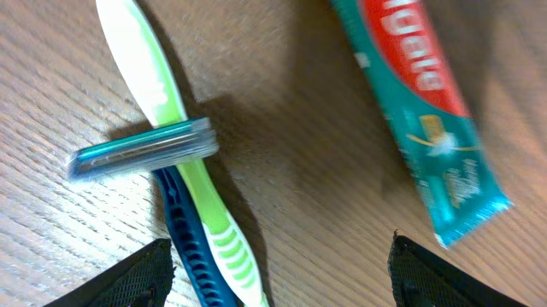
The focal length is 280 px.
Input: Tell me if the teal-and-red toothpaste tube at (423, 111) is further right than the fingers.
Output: Yes.
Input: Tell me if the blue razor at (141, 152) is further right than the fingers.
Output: No.
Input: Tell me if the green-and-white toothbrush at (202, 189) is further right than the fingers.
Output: No.
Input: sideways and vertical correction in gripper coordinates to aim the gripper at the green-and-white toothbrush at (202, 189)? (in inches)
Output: Left: 0.9 in, then up: 0.8 in.
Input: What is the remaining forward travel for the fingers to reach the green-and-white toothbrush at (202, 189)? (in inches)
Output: 0.3 in.
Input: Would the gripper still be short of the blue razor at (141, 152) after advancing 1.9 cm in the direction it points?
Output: No.
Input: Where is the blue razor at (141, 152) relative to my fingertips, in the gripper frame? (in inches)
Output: Left: 1.6 in, then up: 1.3 in, then forward: 0.3 in.
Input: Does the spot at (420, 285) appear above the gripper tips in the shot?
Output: No.
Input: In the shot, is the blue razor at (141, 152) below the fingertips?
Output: No.
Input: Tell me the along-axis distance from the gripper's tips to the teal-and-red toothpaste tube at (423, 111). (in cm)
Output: 1.9 cm.
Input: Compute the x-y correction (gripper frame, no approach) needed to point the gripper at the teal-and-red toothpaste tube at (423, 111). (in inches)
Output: Right: 2.0 in, then up: 1.7 in.
